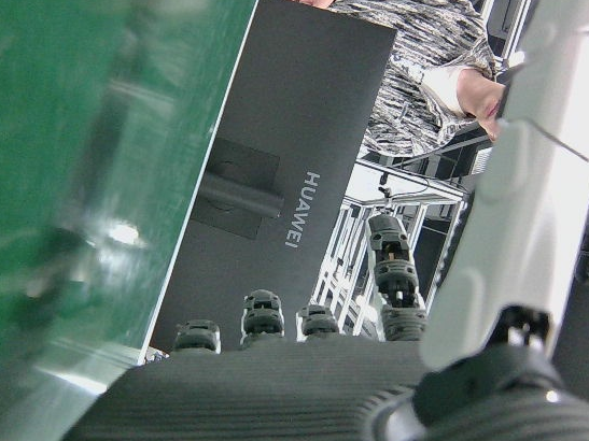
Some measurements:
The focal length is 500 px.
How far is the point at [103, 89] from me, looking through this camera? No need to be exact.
10 centimeters

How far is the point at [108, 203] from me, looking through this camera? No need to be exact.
13 centimeters

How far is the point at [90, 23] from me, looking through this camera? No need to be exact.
8 centimeters

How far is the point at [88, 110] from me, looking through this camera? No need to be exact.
10 centimeters

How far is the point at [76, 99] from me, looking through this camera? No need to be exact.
9 centimeters

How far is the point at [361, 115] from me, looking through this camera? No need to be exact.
66 centimeters

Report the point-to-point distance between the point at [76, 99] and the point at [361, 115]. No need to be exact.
59 centimeters

